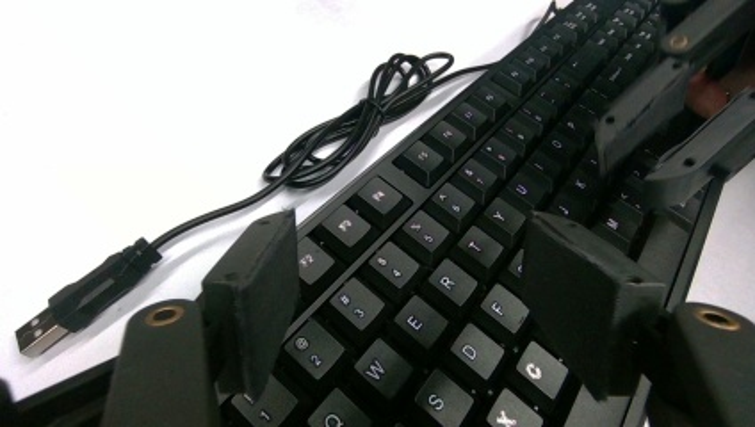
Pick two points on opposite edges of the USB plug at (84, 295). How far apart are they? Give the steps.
True size ≈ 1.2 cm
Opposite edges: (75, 283), (98, 313)
Size in the image = √((98 - 75)² + (313 - 283)²) = 38 px
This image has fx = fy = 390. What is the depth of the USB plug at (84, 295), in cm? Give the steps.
Depth = focal length × true size / size in the image = 390 × 1.2 / 38 = 12.3 cm
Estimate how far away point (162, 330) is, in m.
0.060
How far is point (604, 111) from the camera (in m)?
0.201
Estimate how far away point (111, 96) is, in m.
0.189
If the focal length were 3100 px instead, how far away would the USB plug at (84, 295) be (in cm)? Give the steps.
Depth = focal length × true size / size in the image = 3100 × 1.2 / 38 = 97.9 cm
